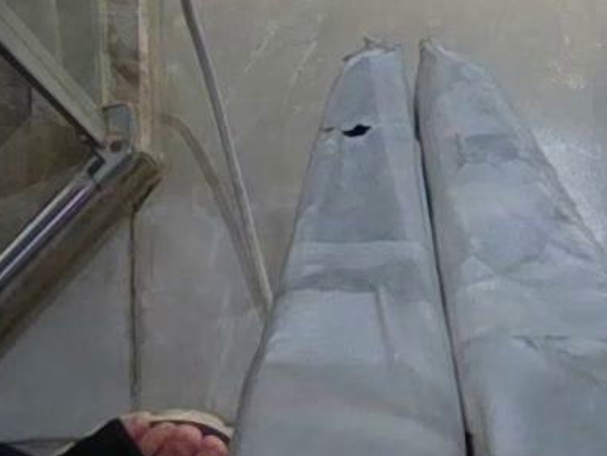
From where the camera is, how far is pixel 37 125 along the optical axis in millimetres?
587

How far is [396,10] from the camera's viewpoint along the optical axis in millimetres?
634

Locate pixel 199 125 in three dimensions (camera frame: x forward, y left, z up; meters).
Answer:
(0.623, 0.067, 0.064)

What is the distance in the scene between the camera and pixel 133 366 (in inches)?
23.23

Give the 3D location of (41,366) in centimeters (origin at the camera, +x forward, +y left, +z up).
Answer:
(58.8, 15.0, -7.7)

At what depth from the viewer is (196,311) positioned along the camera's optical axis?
23.62 inches

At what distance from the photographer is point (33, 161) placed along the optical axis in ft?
1.92

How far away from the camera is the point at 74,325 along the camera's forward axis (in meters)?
0.59

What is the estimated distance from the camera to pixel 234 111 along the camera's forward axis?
625 mm

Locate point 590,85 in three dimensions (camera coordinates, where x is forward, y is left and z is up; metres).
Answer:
(0.623, -0.174, 0.088)

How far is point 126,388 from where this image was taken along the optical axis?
0.59m

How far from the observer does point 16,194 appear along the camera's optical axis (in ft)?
1.90
